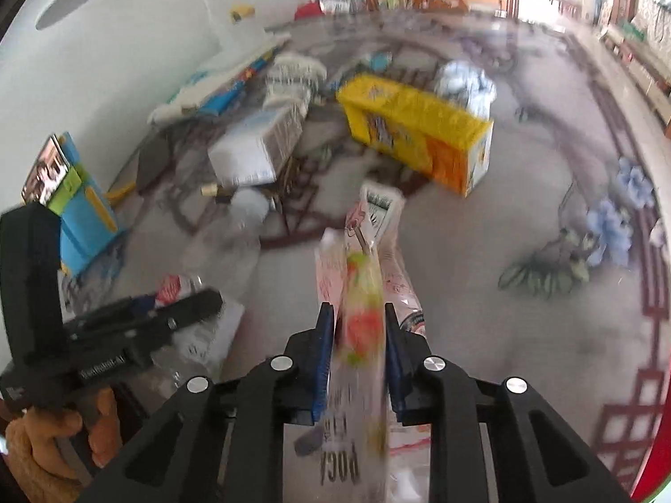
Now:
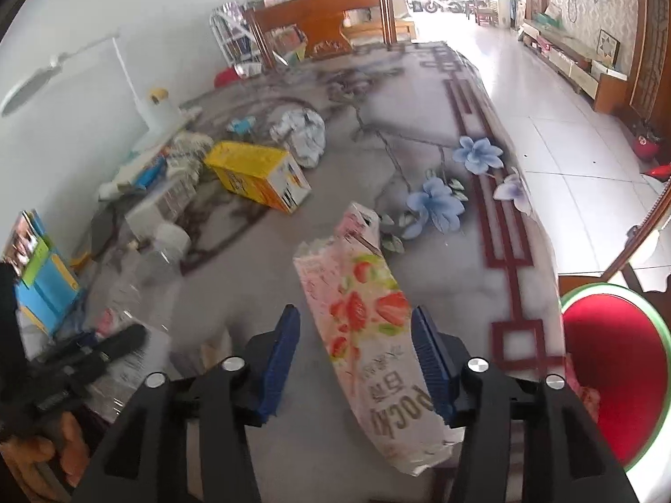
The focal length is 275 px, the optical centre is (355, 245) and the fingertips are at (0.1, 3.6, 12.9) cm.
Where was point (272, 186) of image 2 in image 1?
[468, 161]
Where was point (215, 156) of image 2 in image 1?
[356, 92]
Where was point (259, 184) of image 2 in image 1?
[439, 151]
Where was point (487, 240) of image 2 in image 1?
[645, 285]
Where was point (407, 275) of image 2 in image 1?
[590, 308]
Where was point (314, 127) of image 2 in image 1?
[488, 94]
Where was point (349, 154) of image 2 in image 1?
[516, 138]
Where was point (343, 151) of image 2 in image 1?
[510, 132]
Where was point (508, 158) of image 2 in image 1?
[656, 198]
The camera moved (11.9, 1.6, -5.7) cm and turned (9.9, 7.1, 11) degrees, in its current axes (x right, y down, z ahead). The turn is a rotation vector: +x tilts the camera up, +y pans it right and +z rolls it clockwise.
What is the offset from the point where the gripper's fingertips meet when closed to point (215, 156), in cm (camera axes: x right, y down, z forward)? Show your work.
In image 1: (356, 92)
Lens distortion: too large to triangulate
Depth by eye ≈ 28.0 cm
Right of the camera ≈ -16.4 cm
Down from the camera ≈ -10.4 cm
Offset = (right, down, depth) - fingertips = (-16.4, -10.4, 28.0) - (0.1, 3.6, 12.9) = (-16.5, -14.0, 15.1) cm
Between the fingers? no
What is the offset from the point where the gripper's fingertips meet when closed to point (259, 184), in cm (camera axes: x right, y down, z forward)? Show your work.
In image 1: (439, 151)
Lens distortion: too large to triangulate
Depth by eye ≈ 25.0 cm
Right of the camera ≈ -9.3 cm
Down from the camera ≈ -5.8 cm
Offset = (right, down, depth) - fingertips = (-9.3, -5.8, 25.0) - (0.1, 3.6, 12.9) = (-9.4, -9.4, 12.1) cm
Between the fingers? no
